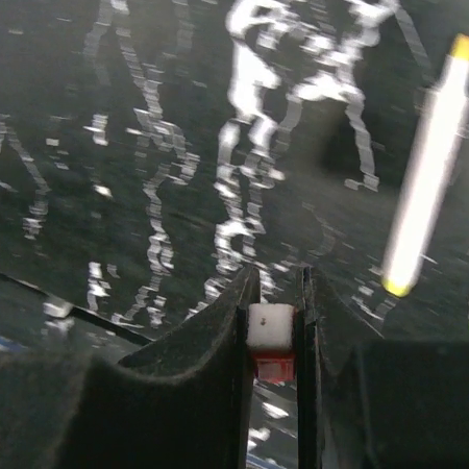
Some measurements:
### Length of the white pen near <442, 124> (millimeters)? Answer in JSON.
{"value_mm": 113}

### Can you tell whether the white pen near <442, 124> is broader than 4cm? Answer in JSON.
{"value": false}

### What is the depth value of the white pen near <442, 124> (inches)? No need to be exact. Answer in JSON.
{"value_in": 7}

